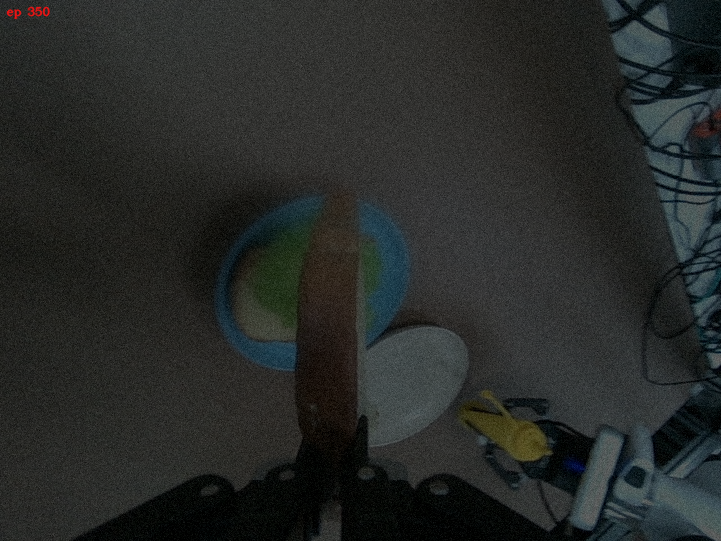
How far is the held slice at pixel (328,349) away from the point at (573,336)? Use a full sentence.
The point at (573,336) lies at a distance from the held slice at pixel (328,349) of about 717 mm.
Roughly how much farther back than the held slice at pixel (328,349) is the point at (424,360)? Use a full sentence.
Depth-wise, the point at (424,360) exceeds the held slice at pixel (328,349) by 469 mm.
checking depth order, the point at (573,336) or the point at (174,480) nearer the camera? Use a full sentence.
Comparing the point at (573,336) and the point at (174,480), the smaller distance from the camera belongs to the point at (174,480).
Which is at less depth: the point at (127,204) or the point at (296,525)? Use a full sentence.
Out of the point at (127,204) and the point at (296,525), closest to the camera is the point at (296,525).
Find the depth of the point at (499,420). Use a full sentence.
The range from the camera to the point at (499,420) is 575 mm.
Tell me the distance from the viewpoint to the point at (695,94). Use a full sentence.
Seen from the camera, the point at (695,94) lies at a depth of 545 mm.
